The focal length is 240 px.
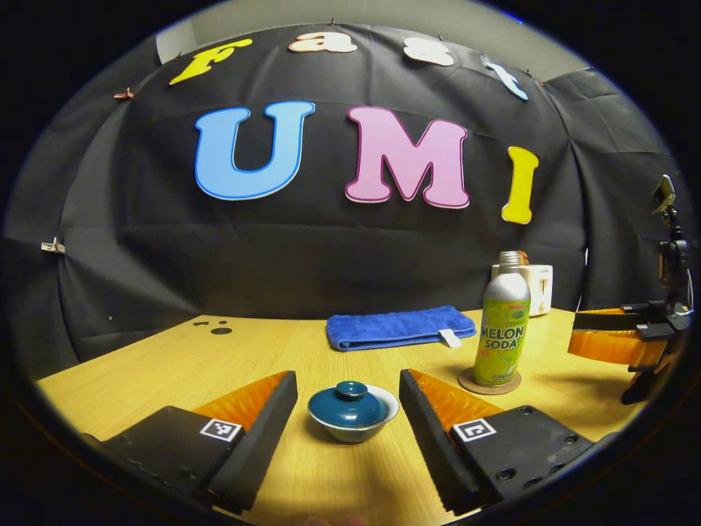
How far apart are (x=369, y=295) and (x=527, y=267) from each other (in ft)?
1.49

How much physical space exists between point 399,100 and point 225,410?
828mm

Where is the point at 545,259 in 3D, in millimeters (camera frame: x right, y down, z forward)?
(697, -17, 615)

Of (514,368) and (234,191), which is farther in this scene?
(234,191)

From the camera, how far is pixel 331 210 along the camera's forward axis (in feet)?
1.82

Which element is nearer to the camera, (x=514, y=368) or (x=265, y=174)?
(x=514, y=368)

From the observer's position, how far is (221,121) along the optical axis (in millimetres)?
470

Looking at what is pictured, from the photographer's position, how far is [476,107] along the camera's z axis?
0.54m

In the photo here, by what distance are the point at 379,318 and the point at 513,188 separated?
61.7 centimetres

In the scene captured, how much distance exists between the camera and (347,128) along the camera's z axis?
536 mm

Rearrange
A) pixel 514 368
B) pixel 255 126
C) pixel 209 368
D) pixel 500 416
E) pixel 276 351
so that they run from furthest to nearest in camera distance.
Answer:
pixel 255 126, pixel 276 351, pixel 209 368, pixel 514 368, pixel 500 416

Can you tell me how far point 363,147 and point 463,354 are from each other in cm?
58.8

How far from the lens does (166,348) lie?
313 mm

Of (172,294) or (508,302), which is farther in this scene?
(172,294)

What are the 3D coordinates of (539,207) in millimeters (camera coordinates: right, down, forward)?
(650, -221, 581)

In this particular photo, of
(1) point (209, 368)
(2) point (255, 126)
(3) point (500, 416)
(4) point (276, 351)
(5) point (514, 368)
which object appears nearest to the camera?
(3) point (500, 416)

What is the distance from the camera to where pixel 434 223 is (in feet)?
1.93

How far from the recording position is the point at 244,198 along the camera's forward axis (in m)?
0.52

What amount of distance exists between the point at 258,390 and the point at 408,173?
60.6 centimetres

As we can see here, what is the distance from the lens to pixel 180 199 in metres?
0.49

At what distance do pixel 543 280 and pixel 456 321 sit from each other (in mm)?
299

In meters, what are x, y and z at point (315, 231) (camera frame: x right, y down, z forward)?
(-0.087, -0.089, 0.560)

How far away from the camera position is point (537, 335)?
35.9 cm
